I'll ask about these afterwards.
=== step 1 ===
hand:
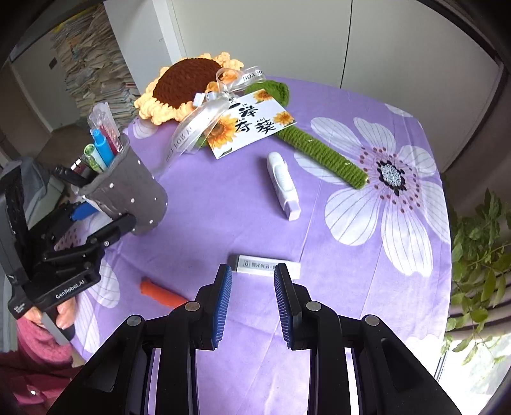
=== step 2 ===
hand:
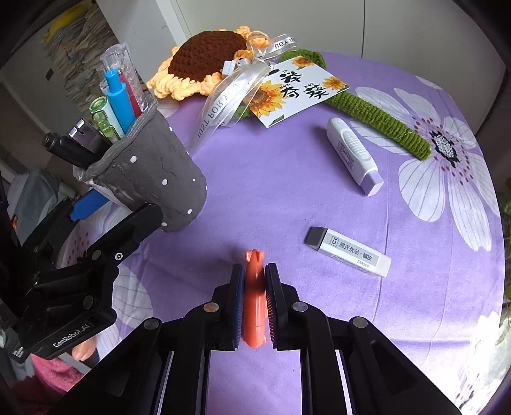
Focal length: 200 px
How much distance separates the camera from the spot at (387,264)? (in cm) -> 11.3
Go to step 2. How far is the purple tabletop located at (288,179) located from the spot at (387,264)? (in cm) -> 10.6
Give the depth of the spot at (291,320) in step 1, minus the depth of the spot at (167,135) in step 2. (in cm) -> -3.5
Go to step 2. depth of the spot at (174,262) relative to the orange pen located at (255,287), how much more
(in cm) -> 3.8
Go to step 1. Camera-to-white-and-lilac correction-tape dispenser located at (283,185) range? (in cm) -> 18.6
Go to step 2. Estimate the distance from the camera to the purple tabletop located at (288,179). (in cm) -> 16.3
